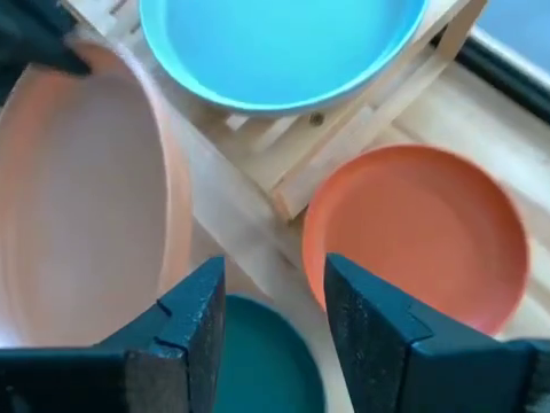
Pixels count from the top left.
Query: The terracotta red plate at pixel x=411, y=212 — how far ahead of the fingertips along the approach axis? Answer in a sentence.
Result: Only counting the approach direction, the terracotta red plate at pixel x=411, y=212 is forward of the fingertip plane by 0.246 m.
Query: The dark teal plate at pixel x=269, y=380 — how far ahead of the fingertips along the approach axis? Answer in a sentence.
Result: Only counting the approach direction, the dark teal plate at pixel x=269, y=380 is forward of the fingertip plane by 0.183 m.
Query: Which way should the end effector shift to line up with the terracotta red plate at pixel x=411, y=212, left or right? Answer in a sentence.
Result: Relative to my fingers, the terracotta red plate at pixel x=411, y=212 is on my right.
